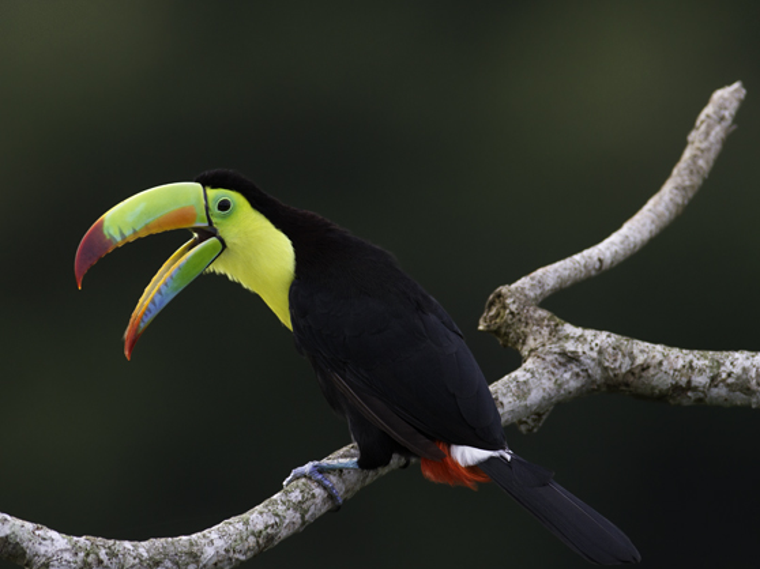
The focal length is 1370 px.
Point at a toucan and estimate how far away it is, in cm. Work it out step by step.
Position in the image: (349, 342)
Edges: (145, 191), (639, 558)
Size in the image = √((639 − 145)² + (558 − 191)²) = 615 px
True size ≈ 45.5 cm
Distance = focal length × true size ÷ size in the image = 1370 × 45.5 ÷ 615 = 101.4 cm
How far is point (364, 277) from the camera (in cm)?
104.3
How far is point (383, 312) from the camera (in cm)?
101.7
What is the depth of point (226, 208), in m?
1.062
